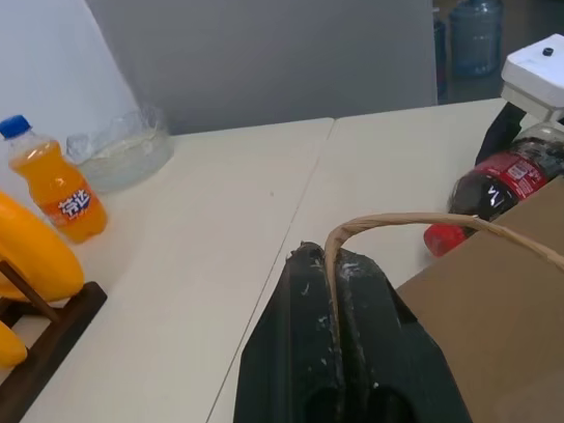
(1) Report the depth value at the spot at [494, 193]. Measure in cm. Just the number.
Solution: 28.6
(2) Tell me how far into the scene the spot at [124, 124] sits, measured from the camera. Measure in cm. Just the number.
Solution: 73.1
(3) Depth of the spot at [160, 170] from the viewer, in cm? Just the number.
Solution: 64.4
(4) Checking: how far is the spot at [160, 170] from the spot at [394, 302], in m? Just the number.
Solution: 0.614
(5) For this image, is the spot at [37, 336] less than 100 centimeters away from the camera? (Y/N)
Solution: Y
